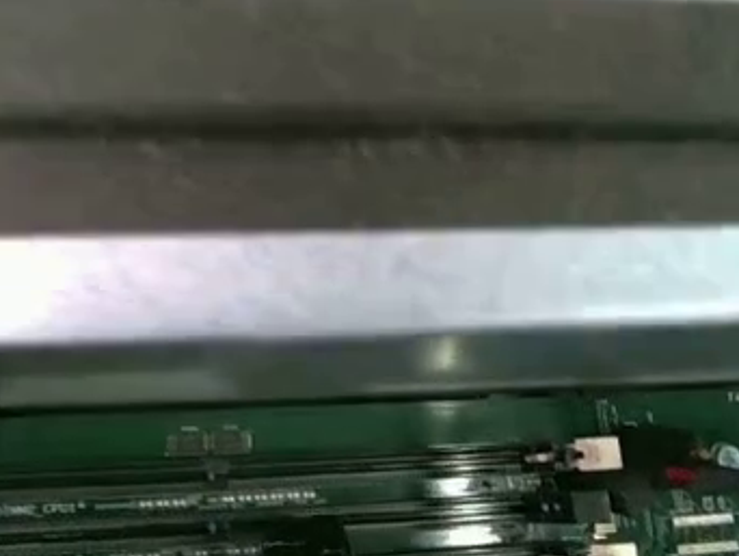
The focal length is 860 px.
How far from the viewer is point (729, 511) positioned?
0.208 m

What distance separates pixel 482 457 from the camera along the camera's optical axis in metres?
0.194

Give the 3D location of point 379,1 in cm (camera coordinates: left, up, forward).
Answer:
(-0.1, 1.4, 4.4)

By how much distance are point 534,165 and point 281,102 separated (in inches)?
0.54

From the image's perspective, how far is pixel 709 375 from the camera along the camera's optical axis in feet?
0.665

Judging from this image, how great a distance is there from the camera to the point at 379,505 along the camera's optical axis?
0.615ft

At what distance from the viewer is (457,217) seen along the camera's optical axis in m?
0.044

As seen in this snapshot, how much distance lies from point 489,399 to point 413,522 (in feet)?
0.104

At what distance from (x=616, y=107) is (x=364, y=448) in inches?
5.95

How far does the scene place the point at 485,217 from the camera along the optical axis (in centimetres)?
4.4

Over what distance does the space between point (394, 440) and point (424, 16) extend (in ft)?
0.509

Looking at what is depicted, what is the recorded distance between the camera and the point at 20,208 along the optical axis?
1.53 inches

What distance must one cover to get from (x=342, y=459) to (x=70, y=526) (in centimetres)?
5.8

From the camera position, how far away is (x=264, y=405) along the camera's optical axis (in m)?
0.187

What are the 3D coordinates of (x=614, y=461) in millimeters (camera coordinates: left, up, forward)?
(-49, -37, 184)

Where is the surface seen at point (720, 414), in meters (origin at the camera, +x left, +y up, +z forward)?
(-0.082, -0.031, 0.213)

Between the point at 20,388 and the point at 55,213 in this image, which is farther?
the point at 20,388

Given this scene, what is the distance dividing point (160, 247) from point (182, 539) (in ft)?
0.490

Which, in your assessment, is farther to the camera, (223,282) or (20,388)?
(20,388)

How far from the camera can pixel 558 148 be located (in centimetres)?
4.6
